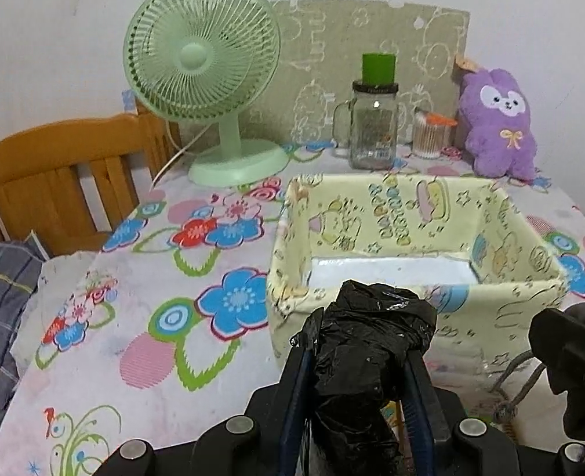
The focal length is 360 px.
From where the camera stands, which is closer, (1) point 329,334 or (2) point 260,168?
(1) point 329,334

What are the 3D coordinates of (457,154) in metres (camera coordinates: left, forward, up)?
(-0.312, 0.623, 0.168)

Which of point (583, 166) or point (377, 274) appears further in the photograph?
point (583, 166)

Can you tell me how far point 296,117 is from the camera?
2.215 feet

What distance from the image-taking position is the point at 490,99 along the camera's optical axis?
519 mm

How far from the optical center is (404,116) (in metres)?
0.648

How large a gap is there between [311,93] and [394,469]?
0.659m

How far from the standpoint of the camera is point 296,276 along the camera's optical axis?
0.258 metres

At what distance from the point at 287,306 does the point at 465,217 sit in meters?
0.221

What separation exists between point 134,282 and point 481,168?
0.546 m

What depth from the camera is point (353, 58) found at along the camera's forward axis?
600 mm

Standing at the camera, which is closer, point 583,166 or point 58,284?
point 58,284

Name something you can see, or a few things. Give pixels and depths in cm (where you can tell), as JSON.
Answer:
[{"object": "small cotton-swab jar", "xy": [429, 136], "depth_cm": 58.2}, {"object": "glass jar", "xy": [375, 127]}, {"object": "wooden chair", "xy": [47, 184]}, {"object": "table", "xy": [163, 300], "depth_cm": 34.9}, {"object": "purple plush", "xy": [502, 121], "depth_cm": 50.6}, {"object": "yellow cartoon-print fabric box", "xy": [516, 289], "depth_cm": 18.2}]

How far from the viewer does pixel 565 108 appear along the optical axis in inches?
22.43

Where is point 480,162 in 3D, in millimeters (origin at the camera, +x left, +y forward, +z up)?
(-312, 533, 134)

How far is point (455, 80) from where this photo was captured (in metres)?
0.593

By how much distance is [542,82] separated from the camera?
55.3 centimetres

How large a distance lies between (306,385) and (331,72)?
63.0 centimetres
